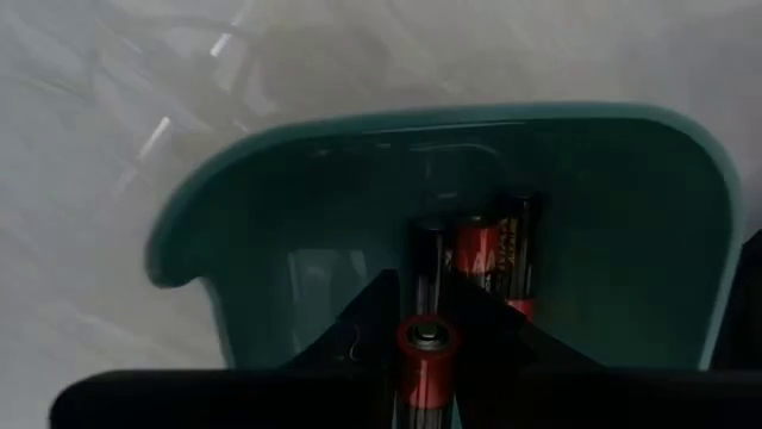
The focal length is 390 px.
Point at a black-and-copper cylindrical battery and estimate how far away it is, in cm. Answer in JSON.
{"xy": [426, 337], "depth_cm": 7.8}
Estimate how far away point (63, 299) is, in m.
0.131
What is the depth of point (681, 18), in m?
0.118
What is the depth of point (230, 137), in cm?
11.8
